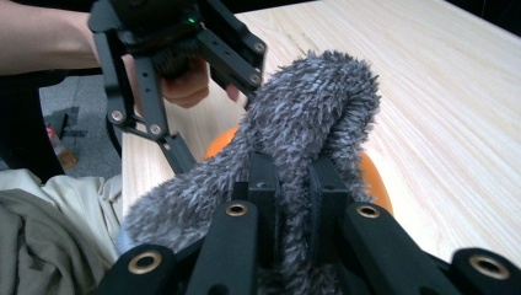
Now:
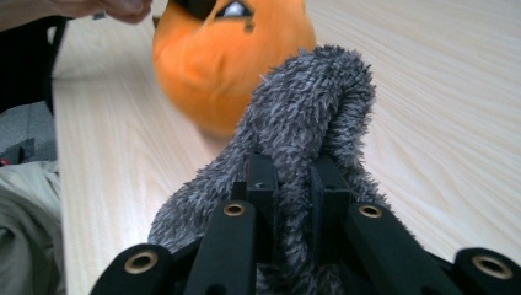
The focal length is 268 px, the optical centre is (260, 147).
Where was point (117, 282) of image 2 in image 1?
on the gripper
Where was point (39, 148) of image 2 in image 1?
[82, 117]
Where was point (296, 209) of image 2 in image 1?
moved
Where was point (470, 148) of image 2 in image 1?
out of view
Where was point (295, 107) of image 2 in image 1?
moved
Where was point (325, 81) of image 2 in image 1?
moved
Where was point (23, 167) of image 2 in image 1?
[79, 185]
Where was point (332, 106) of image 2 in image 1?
moved
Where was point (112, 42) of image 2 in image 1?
hidden
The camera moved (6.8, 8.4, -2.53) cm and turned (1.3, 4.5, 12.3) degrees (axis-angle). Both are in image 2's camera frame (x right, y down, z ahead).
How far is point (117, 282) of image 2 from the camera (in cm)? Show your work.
In image 1: it moves with the camera, so can't triangulate
Estimated depth ≈ 5.0 cm
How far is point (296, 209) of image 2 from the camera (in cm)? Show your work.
In image 1: it moved, so can't triangulate
Estimated depth ≈ 8.1 cm
